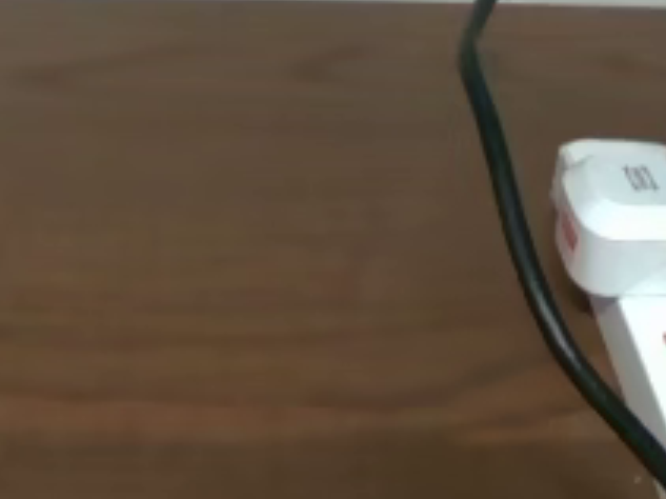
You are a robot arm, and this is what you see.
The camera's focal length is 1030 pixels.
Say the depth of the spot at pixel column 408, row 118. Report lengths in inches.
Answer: 19.4 inches
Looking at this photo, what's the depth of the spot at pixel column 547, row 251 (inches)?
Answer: 15.8 inches
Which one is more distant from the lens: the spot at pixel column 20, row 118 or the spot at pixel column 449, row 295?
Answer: The spot at pixel column 20, row 118
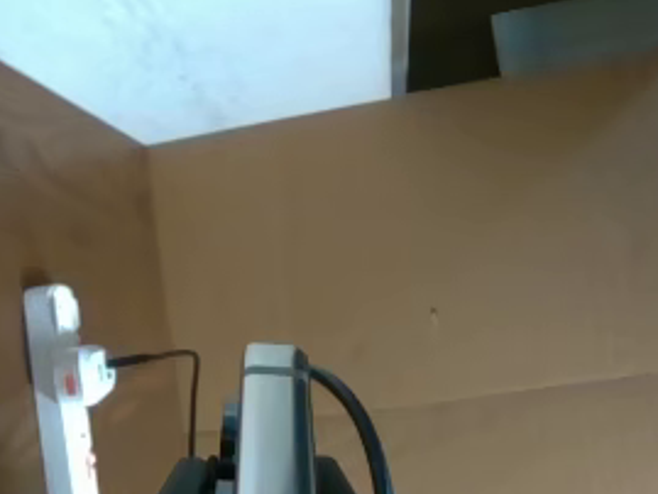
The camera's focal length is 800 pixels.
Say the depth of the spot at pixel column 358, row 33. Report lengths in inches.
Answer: 31.3 inches
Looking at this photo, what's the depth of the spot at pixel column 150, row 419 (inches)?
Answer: 37.6 inches
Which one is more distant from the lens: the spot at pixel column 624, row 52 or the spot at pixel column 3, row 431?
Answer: The spot at pixel column 624, row 52
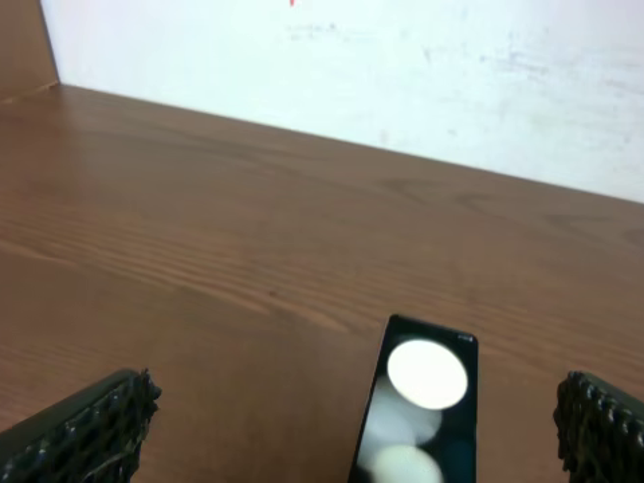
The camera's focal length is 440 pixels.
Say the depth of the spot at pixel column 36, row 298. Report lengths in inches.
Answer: 13.0 inches
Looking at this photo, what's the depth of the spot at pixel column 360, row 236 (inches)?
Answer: 16.9 inches
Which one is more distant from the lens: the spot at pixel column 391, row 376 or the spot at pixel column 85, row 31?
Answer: The spot at pixel column 85, row 31
